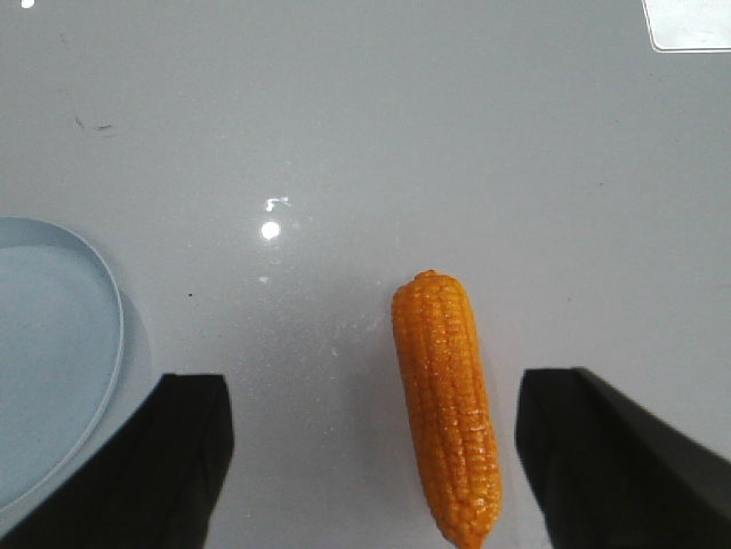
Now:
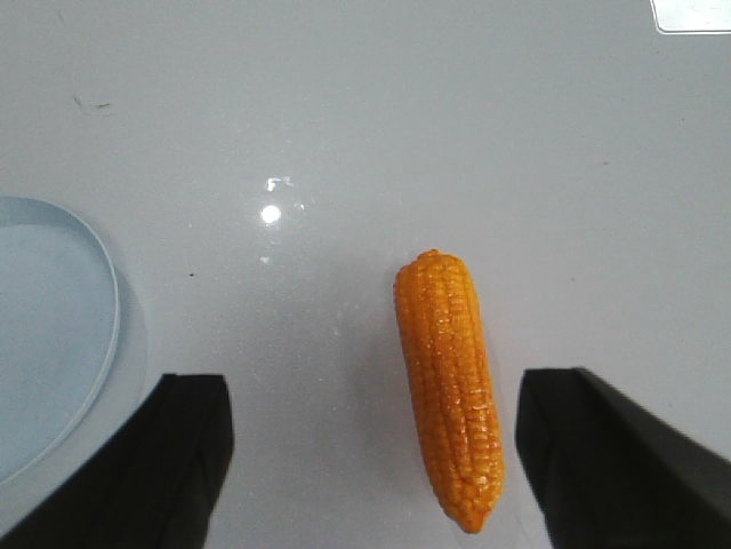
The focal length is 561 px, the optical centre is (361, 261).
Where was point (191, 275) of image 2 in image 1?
[190, 295]
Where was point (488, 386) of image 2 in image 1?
[485, 407]
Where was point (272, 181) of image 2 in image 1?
[271, 201]
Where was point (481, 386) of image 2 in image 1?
[478, 407]
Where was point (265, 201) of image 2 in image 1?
[264, 222]
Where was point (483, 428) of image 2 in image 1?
[481, 449]
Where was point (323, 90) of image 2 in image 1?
[322, 113]
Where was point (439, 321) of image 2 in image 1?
[436, 342]
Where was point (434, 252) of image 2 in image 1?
[431, 272]
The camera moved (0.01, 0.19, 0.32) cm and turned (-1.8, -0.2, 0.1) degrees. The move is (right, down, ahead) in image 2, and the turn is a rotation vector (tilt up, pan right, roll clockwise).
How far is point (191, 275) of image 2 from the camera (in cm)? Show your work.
In image 1: (190, 295)
Lens distortion: small
Corrected for the turn = (190, 295) rotated by (1.8, 0.2, -0.1) degrees = (192, 278)
Shift in y = 278 - 275 = 3 px, too small to triangulate
Depth by eye ≈ 35.1 cm
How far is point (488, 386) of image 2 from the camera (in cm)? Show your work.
In image 1: (485, 407)
Lens distortion: small
Corrected for the turn = (485, 407) rotated by (1.8, 0.2, -0.1) degrees = (486, 388)
Shift in x = 486 - 488 = -2 px, too small to triangulate
Depth by eye ≈ 26.6 cm
